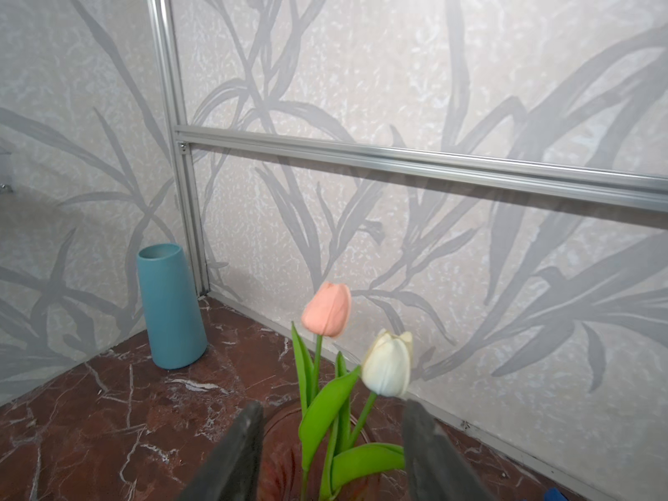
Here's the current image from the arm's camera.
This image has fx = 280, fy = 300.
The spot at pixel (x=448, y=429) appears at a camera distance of 46.4 cm.
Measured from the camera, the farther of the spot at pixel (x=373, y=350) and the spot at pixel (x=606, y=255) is the spot at pixel (x=606, y=255).
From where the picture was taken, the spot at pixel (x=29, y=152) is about 47.5 cm away.
